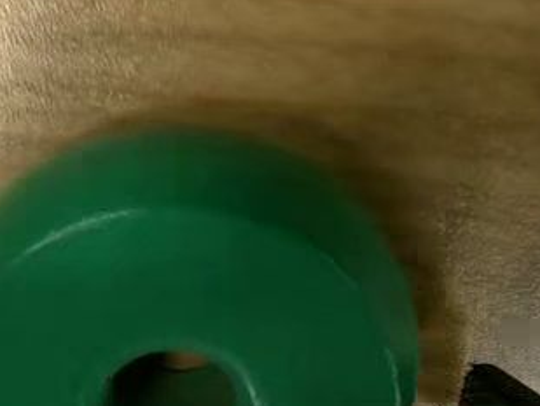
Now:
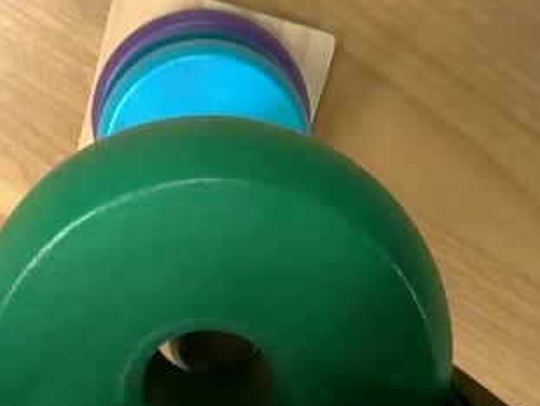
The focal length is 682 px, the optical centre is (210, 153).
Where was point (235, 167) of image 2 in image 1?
moved
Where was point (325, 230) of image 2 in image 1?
moved
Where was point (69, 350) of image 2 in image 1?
moved
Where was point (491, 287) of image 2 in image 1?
out of view
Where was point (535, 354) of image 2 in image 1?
out of view
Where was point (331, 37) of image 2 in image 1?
out of view
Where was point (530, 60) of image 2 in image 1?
out of view
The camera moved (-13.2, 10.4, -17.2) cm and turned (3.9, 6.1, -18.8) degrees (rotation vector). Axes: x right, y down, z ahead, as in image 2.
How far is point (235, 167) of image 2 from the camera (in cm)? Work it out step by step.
Same point in image 1: it moved, so can't triangulate
Depth by eye: about 7.3 cm
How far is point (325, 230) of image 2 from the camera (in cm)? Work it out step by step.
Same point in image 1: it moved, so can't triangulate
Depth by eye: about 7.3 cm
